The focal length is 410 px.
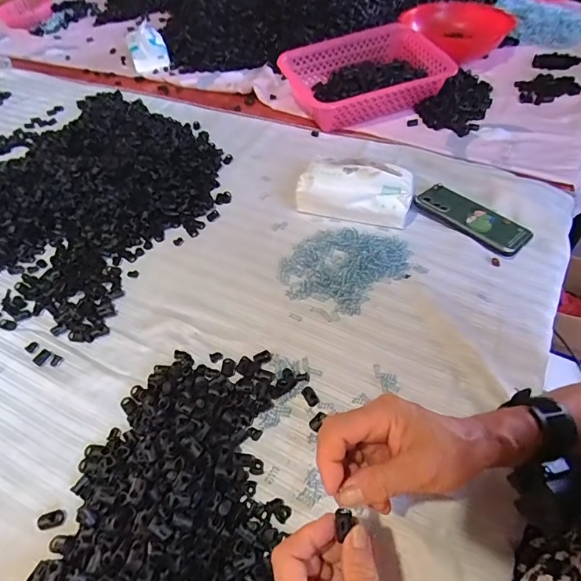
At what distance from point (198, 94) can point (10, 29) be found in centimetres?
77.9

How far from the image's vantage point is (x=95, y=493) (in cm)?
38.6

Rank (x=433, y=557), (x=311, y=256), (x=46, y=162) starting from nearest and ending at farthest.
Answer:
(x=433, y=557), (x=311, y=256), (x=46, y=162)

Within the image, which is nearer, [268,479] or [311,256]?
[268,479]

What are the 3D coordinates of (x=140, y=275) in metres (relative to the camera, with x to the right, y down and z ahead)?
(-0.210, -0.021, 0.575)

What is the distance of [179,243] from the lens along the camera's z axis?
61.3 centimetres

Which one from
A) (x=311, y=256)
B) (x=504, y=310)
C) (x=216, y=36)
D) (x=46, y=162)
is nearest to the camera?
(x=504, y=310)

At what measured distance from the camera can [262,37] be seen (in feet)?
3.12

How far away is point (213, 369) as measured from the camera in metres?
0.47

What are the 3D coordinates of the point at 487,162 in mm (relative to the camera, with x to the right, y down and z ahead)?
(329, -214, 687)

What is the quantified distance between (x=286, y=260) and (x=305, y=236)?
0.183 feet

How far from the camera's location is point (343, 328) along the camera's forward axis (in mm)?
505

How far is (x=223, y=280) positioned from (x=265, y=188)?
0.20 m

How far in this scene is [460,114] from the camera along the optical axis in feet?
2.61

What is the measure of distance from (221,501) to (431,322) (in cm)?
30.7

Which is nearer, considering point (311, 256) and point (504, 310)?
point (504, 310)

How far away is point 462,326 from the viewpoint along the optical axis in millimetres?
496

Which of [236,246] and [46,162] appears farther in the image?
[46,162]

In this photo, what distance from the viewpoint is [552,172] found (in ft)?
2.23

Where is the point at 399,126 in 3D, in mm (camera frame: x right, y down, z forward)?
(206, -310, 780)

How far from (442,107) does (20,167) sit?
0.75 m

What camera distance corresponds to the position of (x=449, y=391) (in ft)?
1.46

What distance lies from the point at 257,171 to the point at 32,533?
571mm
